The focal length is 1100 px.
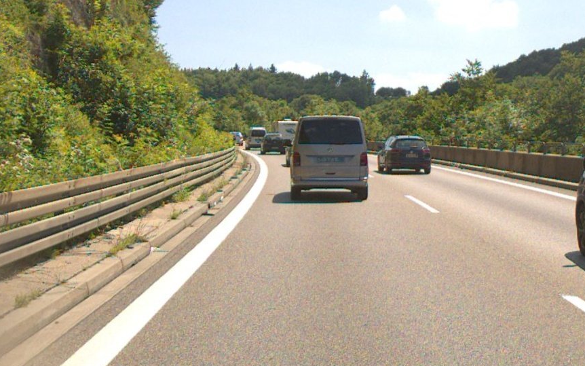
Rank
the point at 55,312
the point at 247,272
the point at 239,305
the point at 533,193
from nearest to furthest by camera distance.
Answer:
the point at 55,312 < the point at 239,305 < the point at 247,272 < the point at 533,193

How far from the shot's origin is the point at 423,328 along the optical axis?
28.7ft

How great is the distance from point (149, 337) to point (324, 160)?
1700cm

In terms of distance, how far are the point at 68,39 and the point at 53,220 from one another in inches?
894

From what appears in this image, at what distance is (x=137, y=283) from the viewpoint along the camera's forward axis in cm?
1162

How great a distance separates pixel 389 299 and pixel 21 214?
3.61 meters

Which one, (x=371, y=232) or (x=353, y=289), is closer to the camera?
(x=353, y=289)

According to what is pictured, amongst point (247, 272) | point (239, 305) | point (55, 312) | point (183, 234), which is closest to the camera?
point (55, 312)

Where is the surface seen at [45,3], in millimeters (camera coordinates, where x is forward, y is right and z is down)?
(33554, -7472, -5206)

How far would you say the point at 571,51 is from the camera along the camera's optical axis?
70237mm

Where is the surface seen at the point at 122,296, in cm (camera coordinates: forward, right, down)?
(1064, -162, 103)

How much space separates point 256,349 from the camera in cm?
809

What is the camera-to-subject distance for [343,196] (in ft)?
89.8

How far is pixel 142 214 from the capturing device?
1855 centimetres

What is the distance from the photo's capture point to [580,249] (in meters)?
15.0

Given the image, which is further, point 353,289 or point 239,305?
point 353,289

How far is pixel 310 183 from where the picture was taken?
2506cm

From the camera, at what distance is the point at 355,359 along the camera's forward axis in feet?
25.2

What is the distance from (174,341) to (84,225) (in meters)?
5.79

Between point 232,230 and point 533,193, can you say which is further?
point 533,193

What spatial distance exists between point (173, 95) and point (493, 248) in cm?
2780

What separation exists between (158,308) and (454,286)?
314 centimetres

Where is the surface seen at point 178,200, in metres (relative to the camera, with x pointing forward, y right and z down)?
(22.75, -2.34, 0.34)
